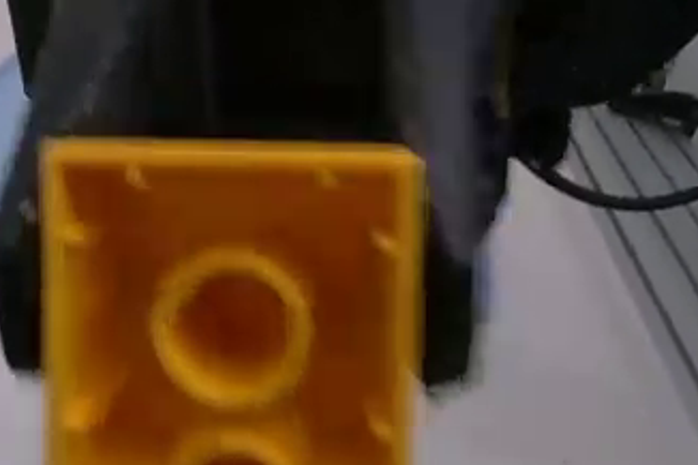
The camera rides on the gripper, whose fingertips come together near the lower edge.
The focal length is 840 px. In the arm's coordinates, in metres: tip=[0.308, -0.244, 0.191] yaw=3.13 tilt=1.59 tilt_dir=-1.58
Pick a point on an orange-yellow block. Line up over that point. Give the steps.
Orange-yellow block: pixel (232, 281)
Where the gripper would land: (380, 463)
Error right in the picture ≈ -0.018 m
Error up in the picture ≈ -0.015 m (measured in the arm's xy plane; from this camera angle, the point appears above the landing spot)
Picture right, in the arm's axes = (cos(yaw), sin(yaw)) = (cos(3.13), sin(3.13)) = (-1.000, 0.012)
Picture up, in the arm's axes = (-sin(yaw), cos(yaw)) = (-0.012, -1.000)
Move = error right * picture right + error up * picture up = -0.018 * (-1.000, 0.012) + (-0.015) * (-0.012, -1.000) = (0.018, 0.015) m
New position = tip + move = (0.308, -0.244) + (0.018, 0.015) = (0.326, -0.229) m
Length of the move = sqrt(0.018^2 + 0.015^2) = 0.023 m
Lined up already (within 0.02 m)? 0.023 >= 0.02, so no
